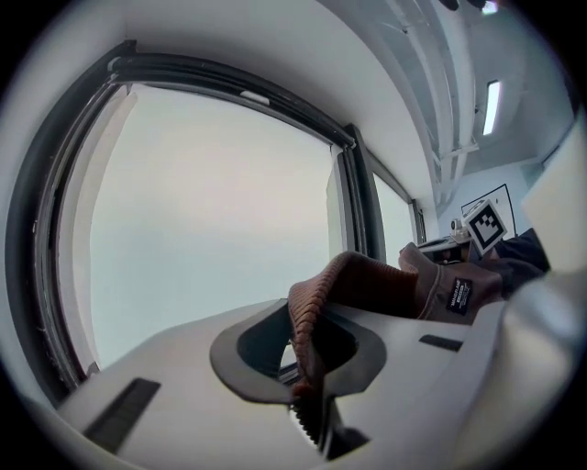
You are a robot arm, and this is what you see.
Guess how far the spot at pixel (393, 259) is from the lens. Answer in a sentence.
The scene depth at the spot at pixel (393, 259) is 87.2 cm.
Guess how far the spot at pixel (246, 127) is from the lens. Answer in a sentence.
The scene depth at the spot at pixel (246, 127) is 31.0 cm.
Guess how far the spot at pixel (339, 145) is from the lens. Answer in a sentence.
The scene depth at the spot at pixel (339, 145) is 47.9 cm.
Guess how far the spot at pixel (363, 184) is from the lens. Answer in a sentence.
The scene depth at the spot at pixel (363, 184) is 48.6 cm.
